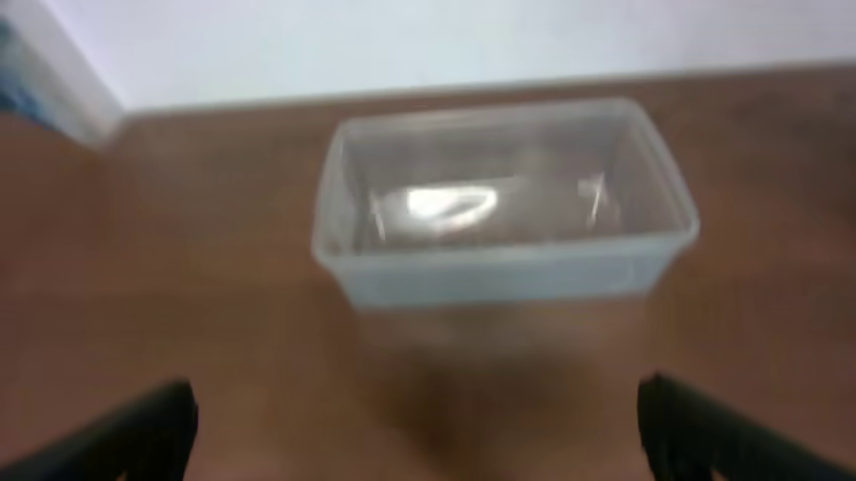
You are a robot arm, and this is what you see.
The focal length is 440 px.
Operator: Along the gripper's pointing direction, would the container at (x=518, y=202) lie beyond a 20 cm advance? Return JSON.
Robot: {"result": true}
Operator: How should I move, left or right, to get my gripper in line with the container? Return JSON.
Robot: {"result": "right"}
